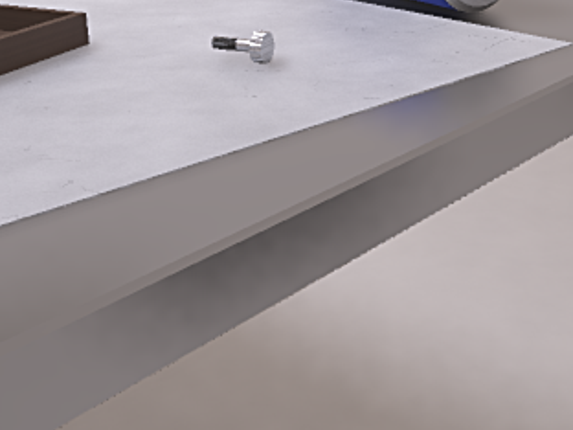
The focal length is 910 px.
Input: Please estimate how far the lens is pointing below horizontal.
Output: 25°
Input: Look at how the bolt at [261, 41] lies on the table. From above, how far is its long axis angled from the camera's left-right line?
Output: 25°
